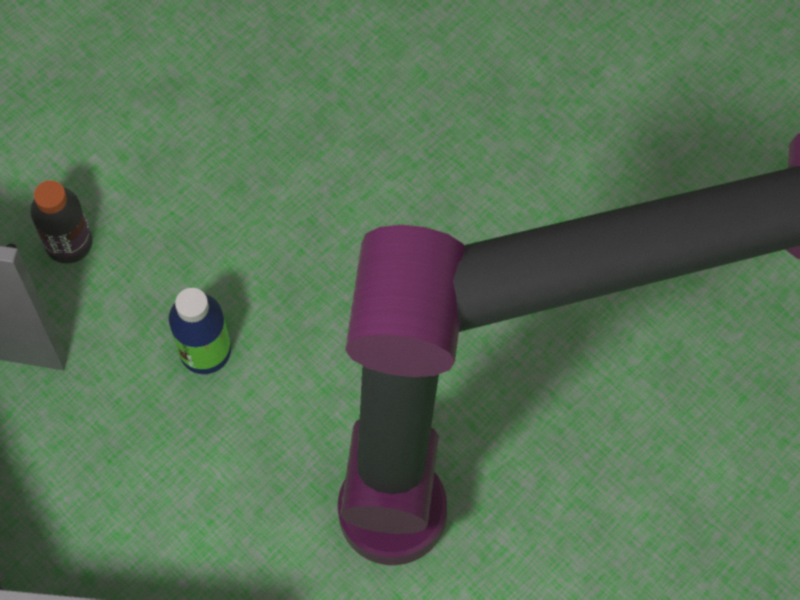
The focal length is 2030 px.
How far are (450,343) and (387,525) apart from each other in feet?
1.45

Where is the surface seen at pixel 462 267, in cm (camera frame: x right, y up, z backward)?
(4.5, 2.3, -147.1)

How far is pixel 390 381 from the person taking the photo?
1552 millimetres

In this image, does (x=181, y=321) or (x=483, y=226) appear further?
(x=483, y=226)

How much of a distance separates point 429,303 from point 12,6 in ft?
3.06

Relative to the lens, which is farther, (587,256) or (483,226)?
(483,226)

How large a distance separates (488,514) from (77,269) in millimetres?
491

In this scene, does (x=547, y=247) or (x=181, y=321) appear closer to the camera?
(x=547, y=247)

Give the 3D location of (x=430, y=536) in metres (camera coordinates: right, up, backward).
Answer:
(0.029, -0.223, -1.921)

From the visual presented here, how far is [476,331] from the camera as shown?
2040mm

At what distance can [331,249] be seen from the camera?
2.08m

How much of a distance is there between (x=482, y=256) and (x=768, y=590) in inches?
24.25

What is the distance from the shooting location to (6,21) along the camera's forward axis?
7.200ft

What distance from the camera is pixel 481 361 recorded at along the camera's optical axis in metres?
2.03

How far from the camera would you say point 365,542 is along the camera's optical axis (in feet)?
6.29

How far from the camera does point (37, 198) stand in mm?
1986

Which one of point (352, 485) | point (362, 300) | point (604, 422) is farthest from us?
point (604, 422)

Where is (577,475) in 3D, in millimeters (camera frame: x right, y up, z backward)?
(173, -171, -1977)

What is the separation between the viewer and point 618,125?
6.984 feet

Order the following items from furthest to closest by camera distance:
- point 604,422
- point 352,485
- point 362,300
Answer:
point 604,422 → point 352,485 → point 362,300

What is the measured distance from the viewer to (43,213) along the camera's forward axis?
1997 mm

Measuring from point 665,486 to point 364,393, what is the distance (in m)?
0.46

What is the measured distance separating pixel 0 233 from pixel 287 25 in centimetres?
37.9
